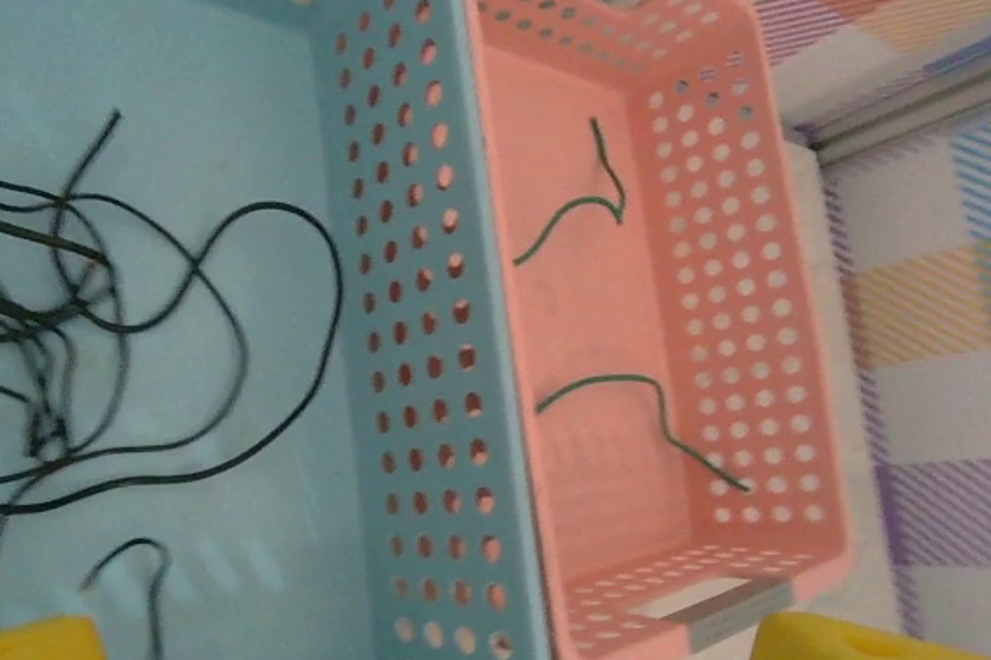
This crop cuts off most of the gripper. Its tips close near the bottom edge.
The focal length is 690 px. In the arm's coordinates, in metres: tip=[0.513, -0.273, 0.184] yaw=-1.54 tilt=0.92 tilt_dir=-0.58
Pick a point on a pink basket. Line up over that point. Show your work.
Pink basket: at (748, 284)
Spot straight below the gripper: (124, 608)
Offset right in the picture ≈ 0.278 m
Offset up in the picture ≈ 0.155 m
Picture right, in the arm's axes = (cos(yaw), sin(yaw)) = (cos(-1.54), sin(-1.54)) = (0.031, -1.000)
Picture up, in the arm's axes = (-sin(yaw), cos(yaw)) = (1.000, 0.031)
Move = offset right × picture right + offset up × picture up = 0.278 × (0.031, -1.000) + 0.155 × (1.000, 0.031) = (0.164, -0.273) m
New position = tip + move = (0.513, -0.273) + (0.164, -0.273) = (0.677, -0.546) m
Length of the move = √(0.164² + (-0.273)²) = 0.318 m
Lined up to begin with (within 0.02 m)? 0.318 ≥ 0.02, so no
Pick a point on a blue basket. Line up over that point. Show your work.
Blue basket: at (432, 407)
Spot straight below the gripper: (124, 608)
Offset right in the picture ≈ 0.079 m
Offset up in the picture ≈ 0.064 m
Picture right, in the arm's axes = (cos(yaw), sin(yaw)) = (cos(-1.54), sin(-1.54)) = (0.031, -1.000)
Picture up, in the arm's axes = (-sin(yaw), cos(yaw)) = (1.000, 0.031)
Move = offset right × picture right + offset up × picture up = 0.079 × (0.031, -1.000) + 0.064 × (1.000, 0.031) = (0.066, -0.077) m
New position = tip + move = (0.513, -0.273) + (0.066, -0.077) = (0.579, -0.350) m
Length of the move = √(0.066² + (-0.077)²) = 0.101 m
Lined up to begin with (within 0.02 m)? 0.101 ≥ 0.02, so no
